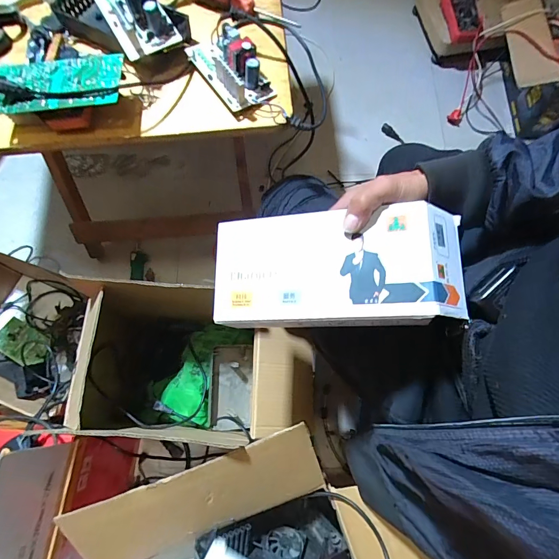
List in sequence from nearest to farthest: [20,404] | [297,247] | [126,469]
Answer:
[297,247] → [20,404] → [126,469]

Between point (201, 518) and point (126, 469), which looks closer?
point (201, 518)

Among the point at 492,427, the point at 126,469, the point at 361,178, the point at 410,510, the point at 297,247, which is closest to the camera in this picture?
the point at 492,427

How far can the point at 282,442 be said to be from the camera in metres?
0.509

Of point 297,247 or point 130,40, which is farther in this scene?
point 130,40

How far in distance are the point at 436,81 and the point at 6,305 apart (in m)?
1.455

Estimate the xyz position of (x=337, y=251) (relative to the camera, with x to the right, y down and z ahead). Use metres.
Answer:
(0.061, -0.029, 0.373)

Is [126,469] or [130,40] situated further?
[126,469]

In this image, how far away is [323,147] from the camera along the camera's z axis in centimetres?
105.9

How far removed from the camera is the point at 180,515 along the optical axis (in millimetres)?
522

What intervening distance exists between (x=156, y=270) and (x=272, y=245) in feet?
2.106

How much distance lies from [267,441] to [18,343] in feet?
2.263

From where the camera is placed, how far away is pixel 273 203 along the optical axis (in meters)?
0.506

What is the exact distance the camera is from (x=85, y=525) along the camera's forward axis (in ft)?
1.597

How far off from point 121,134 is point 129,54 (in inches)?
4.18

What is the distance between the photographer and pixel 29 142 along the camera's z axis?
44.1 cm

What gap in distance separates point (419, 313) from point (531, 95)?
1.045 m

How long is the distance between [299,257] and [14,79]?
0.408 meters

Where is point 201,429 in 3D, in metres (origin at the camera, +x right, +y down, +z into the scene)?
(-0.153, 0.297, 0.694)

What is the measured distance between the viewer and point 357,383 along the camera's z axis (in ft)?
1.601

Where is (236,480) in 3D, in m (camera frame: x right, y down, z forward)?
(-0.063, 0.295, 0.516)

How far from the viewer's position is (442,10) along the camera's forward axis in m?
1.124

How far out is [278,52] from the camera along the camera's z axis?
46.3 centimetres
